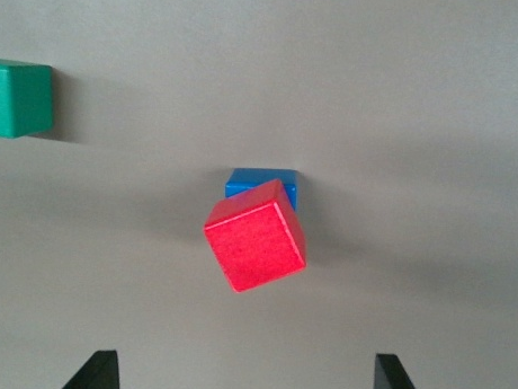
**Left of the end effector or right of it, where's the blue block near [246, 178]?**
left

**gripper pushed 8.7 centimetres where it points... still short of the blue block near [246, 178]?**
yes

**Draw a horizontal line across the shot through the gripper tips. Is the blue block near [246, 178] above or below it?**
above

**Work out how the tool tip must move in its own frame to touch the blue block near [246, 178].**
left by 1.2 centimetres; up by 6.1 centimetres; forward by 16.1 centimetres

